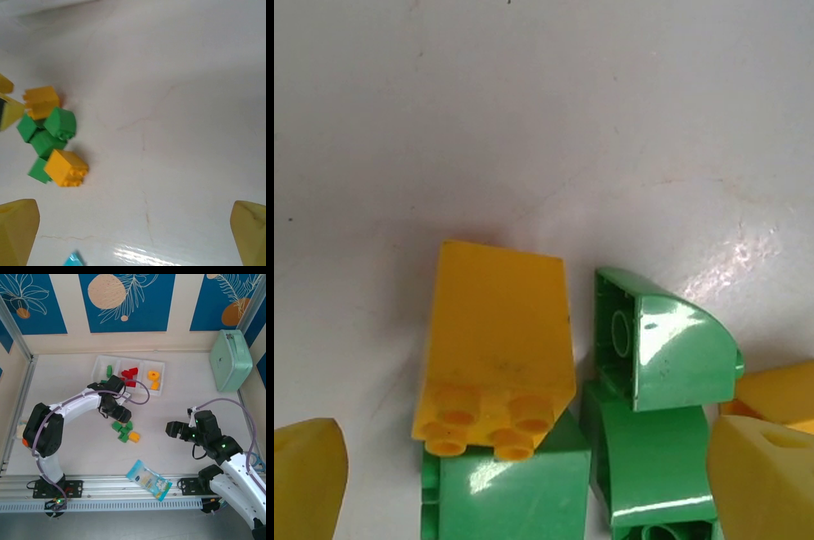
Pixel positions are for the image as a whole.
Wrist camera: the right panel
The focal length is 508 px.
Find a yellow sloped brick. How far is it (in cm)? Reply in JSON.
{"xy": [495, 348], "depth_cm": 11.0}
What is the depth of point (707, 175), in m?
0.154
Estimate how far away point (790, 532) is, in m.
0.067
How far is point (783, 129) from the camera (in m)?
0.156
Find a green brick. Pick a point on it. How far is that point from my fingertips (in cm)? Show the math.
Where the fingertips would meet: at (526, 444), depth ≈ 9.4 cm
Green brick: at (511, 508), depth ≈ 12.8 cm
Forward = object depth - fingertip depth = 12.8 - 9.4 = 3.4 cm
Right of the fingertips ≈ -0.3 cm
Down from the fingertips ≈ 2.9 cm
Distance = √(forward² + right² + down²) = √(3.4² + (-0.3)² + 2.9²) = 4.5 cm
